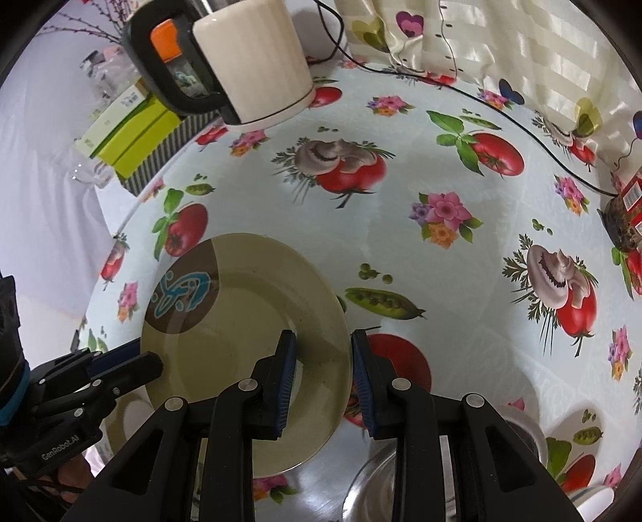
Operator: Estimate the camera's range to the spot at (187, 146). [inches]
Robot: 13
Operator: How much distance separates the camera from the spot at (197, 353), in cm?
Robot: 14
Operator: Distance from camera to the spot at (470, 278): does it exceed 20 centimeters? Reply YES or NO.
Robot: NO
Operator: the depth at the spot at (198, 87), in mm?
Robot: 308
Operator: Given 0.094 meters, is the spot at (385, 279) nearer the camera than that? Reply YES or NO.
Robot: NO
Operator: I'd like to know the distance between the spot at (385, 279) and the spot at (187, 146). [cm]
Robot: 36
